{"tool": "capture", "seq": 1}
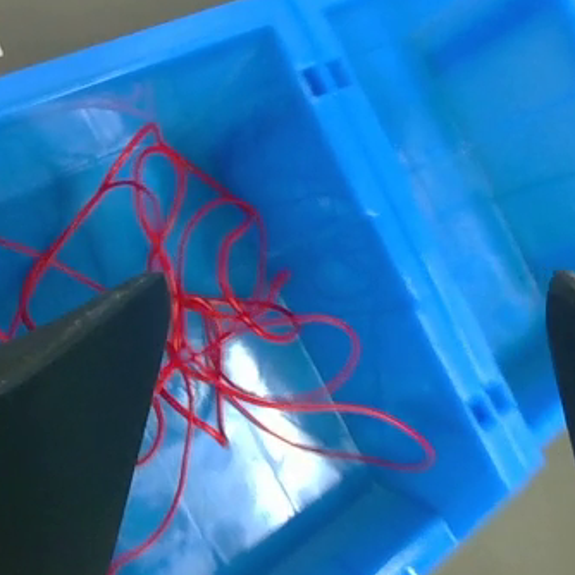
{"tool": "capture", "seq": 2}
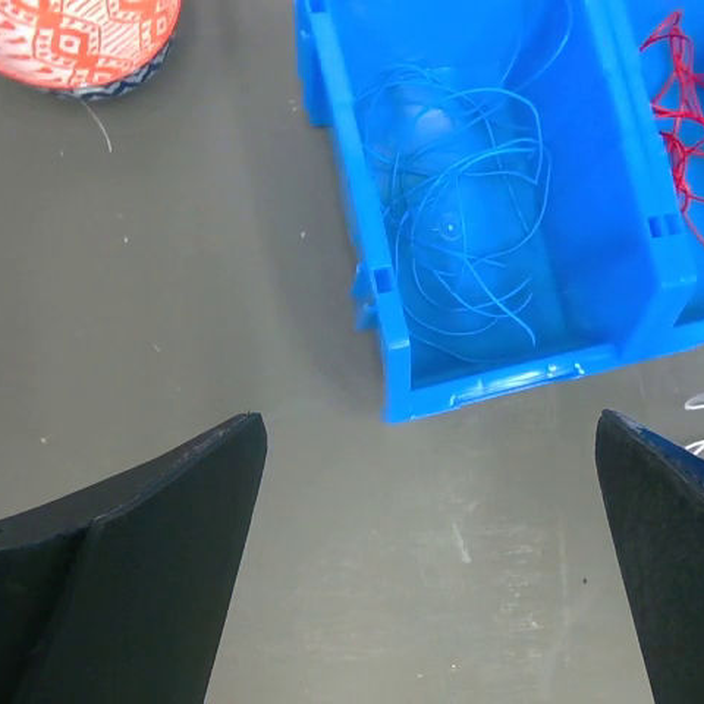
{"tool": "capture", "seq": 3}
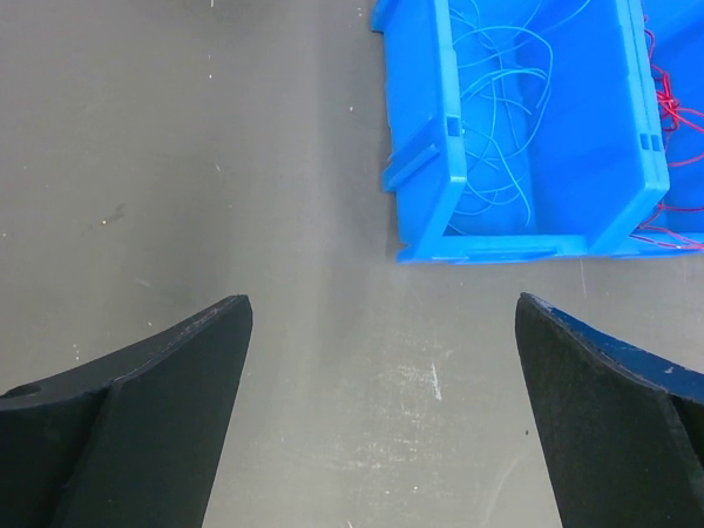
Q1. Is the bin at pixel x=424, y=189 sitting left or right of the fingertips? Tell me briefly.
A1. For the bin at pixel x=424, y=189, it's right.

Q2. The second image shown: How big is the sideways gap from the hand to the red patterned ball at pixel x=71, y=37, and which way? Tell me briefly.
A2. Something like 21.5 cm to the left.

